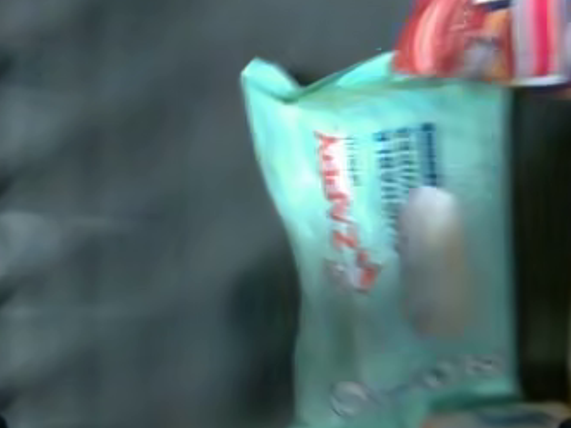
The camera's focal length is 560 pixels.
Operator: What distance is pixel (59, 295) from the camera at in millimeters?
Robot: 178 millimetres
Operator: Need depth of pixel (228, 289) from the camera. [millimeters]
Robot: 184 millimetres
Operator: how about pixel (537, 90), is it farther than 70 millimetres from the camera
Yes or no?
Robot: yes
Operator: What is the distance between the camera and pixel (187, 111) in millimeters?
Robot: 176 millimetres
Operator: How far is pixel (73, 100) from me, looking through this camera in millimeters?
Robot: 172 millimetres
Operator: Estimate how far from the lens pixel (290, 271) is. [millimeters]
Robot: 186 millimetres
